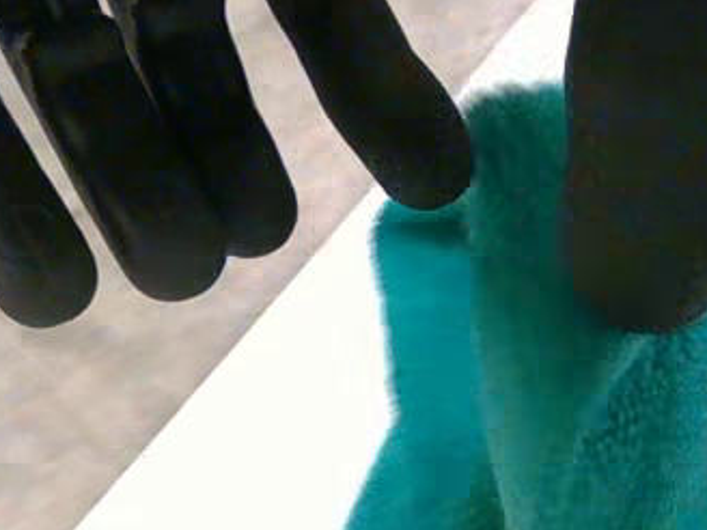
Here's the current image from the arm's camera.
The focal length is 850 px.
Between point 320,347 and point 285,72, the more distant from the lens is point 285,72.
The camera is separated from point 287,270 by 67 cm.
The z-distance from the camera to point 266,367 is 53 cm.
Measured from the camera, the farther of point 177,440 and point 236,500 is point 177,440.
The camera is separated from point 190,378 by 62 cm.
As the crow flies, point 177,440 to point 320,347 is 13 cm.
